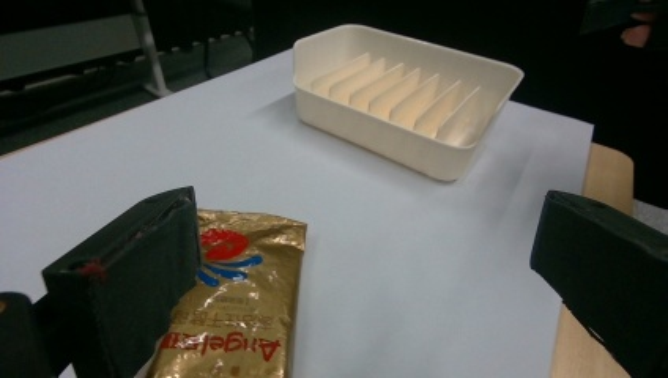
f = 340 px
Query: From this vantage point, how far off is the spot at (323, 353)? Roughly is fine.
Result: 9 inches
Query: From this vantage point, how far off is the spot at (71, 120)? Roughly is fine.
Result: 60 inches
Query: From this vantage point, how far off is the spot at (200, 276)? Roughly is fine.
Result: 9 inches
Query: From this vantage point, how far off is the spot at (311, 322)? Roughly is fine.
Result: 9 inches
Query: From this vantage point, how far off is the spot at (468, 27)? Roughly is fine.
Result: 33 inches
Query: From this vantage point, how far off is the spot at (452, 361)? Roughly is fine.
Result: 9 inches
